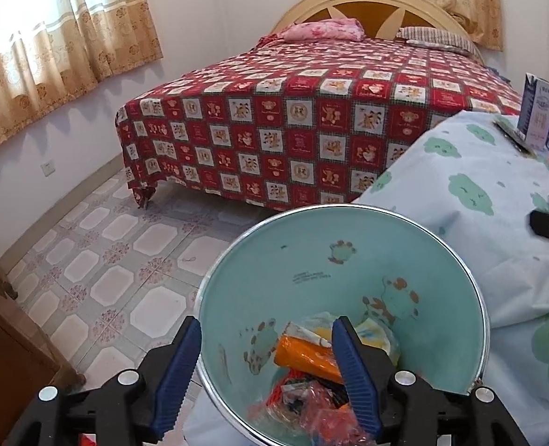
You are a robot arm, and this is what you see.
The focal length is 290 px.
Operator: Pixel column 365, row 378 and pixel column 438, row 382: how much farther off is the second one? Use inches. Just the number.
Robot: 4.4
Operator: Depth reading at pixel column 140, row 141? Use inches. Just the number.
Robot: 45.8
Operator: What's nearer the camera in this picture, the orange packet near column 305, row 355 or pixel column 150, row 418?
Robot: pixel column 150, row 418
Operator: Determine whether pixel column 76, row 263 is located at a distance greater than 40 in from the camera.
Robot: Yes
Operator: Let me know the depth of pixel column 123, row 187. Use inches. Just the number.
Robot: 67.5
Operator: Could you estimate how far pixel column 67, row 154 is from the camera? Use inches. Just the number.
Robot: 61.2
